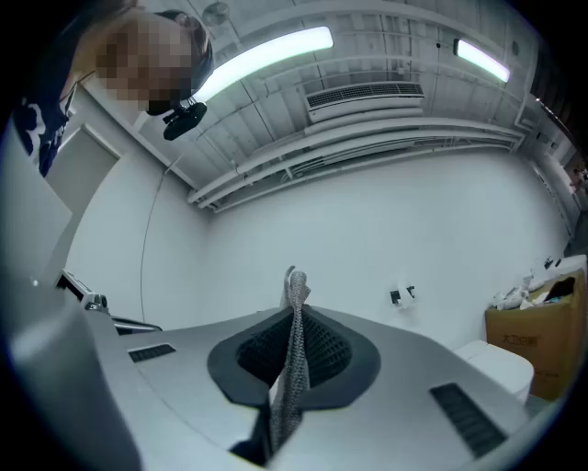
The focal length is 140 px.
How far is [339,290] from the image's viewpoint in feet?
3.747

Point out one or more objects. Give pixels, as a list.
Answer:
- grey woven cloth (293, 368)

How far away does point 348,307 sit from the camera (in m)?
1.056

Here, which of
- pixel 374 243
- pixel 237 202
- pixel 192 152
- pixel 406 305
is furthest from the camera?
pixel 237 202

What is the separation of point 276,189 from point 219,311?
5.844 feet

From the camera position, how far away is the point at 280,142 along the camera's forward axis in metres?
1.445

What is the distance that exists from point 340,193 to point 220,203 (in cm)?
187.3

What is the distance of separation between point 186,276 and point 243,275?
866mm

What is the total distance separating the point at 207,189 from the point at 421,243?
8.355 ft

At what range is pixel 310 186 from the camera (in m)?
1.727

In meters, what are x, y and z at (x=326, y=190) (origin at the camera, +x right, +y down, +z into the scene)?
(0.363, -0.547, 1.608)

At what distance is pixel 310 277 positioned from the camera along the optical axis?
1.282 meters

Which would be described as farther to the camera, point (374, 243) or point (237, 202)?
point (237, 202)

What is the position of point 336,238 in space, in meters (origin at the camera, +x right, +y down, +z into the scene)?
(0.396, 0.023, 1.336)

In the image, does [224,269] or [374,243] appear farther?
[224,269]

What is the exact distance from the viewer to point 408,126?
1074 millimetres

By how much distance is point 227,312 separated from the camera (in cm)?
141.6

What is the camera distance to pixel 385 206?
1.276 meters
